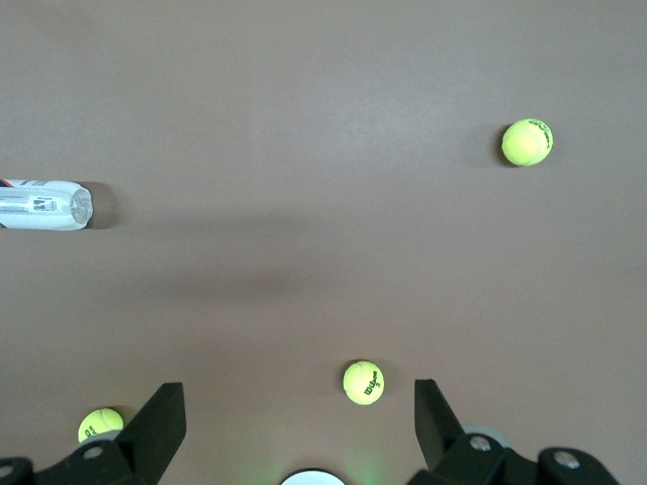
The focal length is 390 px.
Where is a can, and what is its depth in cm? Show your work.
Pixel: (47, 206)
Edge pixels: (46, 229), (47, 180)
Size in pixels = sqrt((47 - 46)^2 + (229 - 180)^2) = 49 px
Actual size: about 6.9 cm
Depth = focal length * actual size / size in pixels = 390 * 6.9 / 49 = 54.9 cm
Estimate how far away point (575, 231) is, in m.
0.629
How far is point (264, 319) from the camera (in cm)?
66.2
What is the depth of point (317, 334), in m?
0.668
